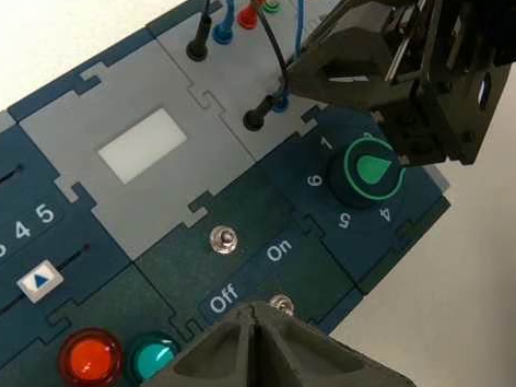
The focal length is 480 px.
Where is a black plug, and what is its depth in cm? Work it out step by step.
Pixel: (197, 51)
Edges: (195, 60), (201, 17)
Size in the image = √((201 - 195)² + (60 - 17)²) = 43 px
True size ≈ 2.6 cm
Distance = focal length · true size / size in the image = 480 · 2.6 / 43 = 29.0 cm
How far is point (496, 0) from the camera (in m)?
0.183
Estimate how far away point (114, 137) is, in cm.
27.4
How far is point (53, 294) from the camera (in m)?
0.249
